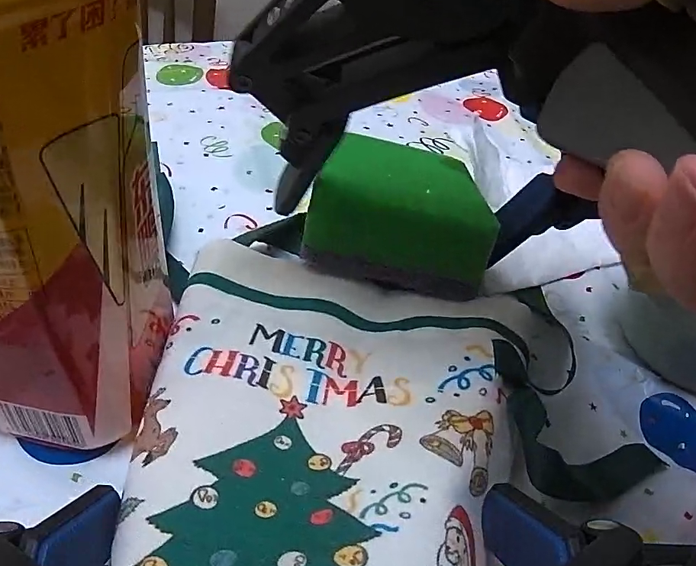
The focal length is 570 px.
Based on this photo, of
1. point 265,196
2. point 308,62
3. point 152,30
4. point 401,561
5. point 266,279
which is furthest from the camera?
point 152,30

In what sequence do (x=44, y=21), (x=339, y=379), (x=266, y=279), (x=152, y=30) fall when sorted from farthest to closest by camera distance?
(x=152, y=30)
(x=266, y=279)
(x=339, y=379)
(x=44, y=21)

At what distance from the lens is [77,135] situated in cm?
10.4

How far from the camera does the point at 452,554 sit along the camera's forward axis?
11.3cm

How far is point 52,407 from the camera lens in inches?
5.54

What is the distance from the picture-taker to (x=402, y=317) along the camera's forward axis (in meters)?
0.19

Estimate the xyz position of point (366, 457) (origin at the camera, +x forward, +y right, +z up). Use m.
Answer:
(0.138, 0.005, -0.043)

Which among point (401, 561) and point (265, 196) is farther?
point (265, 196)

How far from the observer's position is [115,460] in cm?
15.7

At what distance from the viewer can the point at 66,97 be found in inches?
3.85

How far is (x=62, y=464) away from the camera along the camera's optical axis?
15.2 cm

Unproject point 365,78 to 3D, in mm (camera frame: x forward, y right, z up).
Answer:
(150, 5, 56)

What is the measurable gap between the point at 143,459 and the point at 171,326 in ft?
0.17

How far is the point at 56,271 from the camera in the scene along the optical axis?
11.6 cm

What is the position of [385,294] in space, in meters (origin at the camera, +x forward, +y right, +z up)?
(0.201, 0.013, -0.004)

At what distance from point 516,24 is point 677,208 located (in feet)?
0.21

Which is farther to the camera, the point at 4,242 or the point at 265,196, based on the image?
the point at 265,196

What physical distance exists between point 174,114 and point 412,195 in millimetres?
205

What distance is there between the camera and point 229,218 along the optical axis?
26.0 cm

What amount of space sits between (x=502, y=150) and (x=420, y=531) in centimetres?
29.9

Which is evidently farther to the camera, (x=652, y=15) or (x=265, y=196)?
(x=265, y=196)

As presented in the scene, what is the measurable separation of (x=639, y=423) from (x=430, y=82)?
149 mm

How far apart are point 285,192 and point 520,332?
3.71 inches
